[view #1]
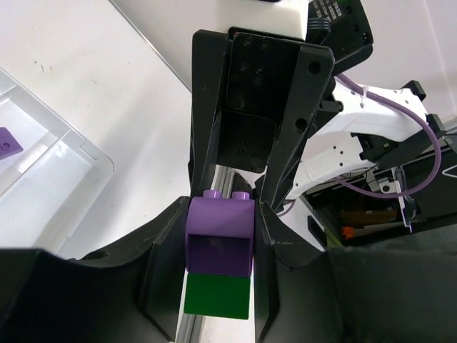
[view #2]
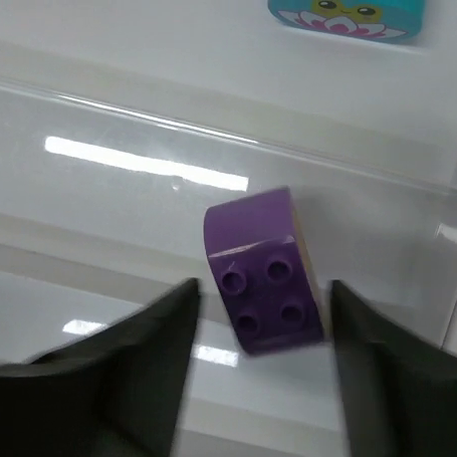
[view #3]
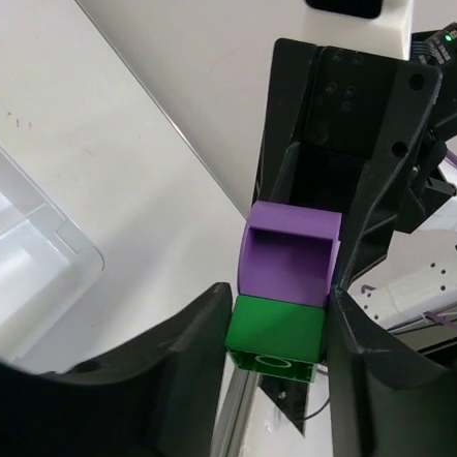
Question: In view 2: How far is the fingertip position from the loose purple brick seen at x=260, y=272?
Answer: 2 cm.

